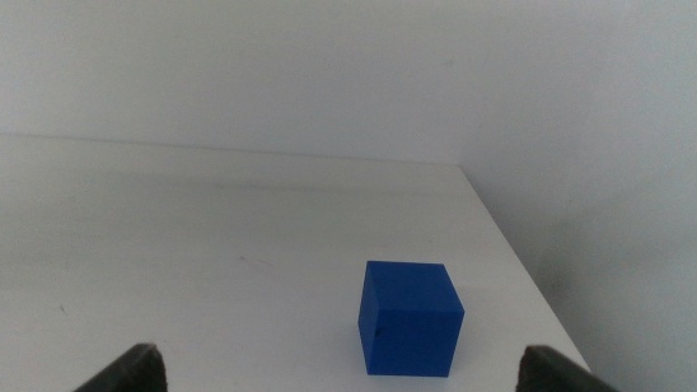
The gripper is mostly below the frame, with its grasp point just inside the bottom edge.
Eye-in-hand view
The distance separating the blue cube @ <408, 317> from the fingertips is 21.1 cm.
